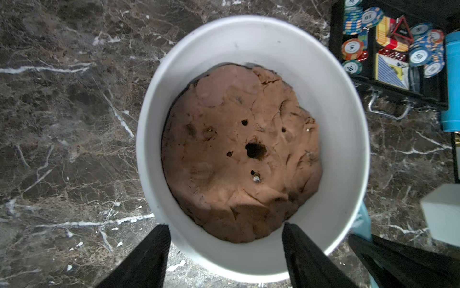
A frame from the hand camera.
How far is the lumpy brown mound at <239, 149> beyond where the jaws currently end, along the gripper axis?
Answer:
about 0.081 m
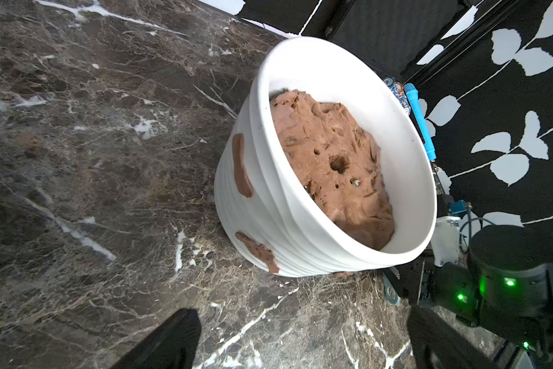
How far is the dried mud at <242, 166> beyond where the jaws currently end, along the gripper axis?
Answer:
about 0.086 m
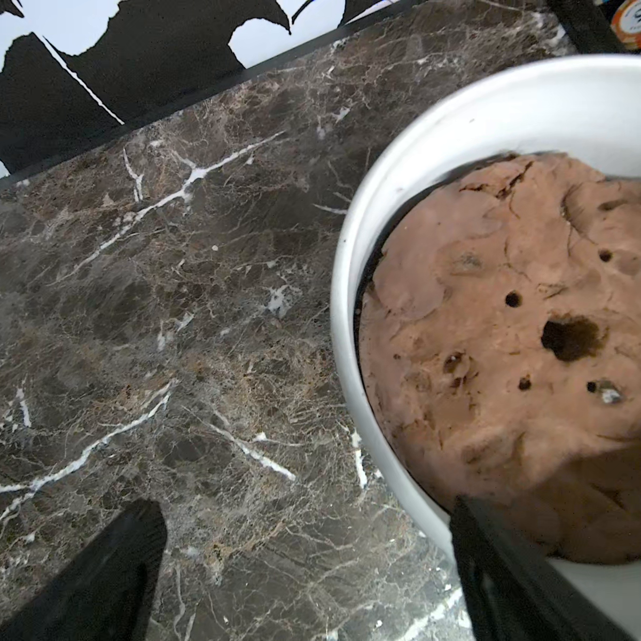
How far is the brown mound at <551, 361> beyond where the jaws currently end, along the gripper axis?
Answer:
about 0.071 m
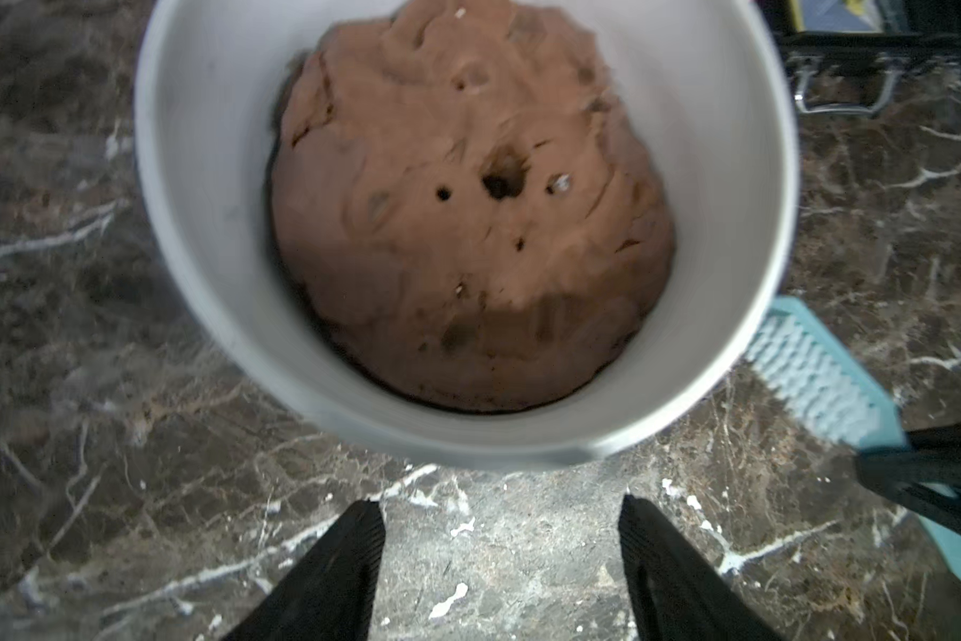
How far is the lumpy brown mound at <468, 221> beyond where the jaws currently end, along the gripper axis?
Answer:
about 0.078 m
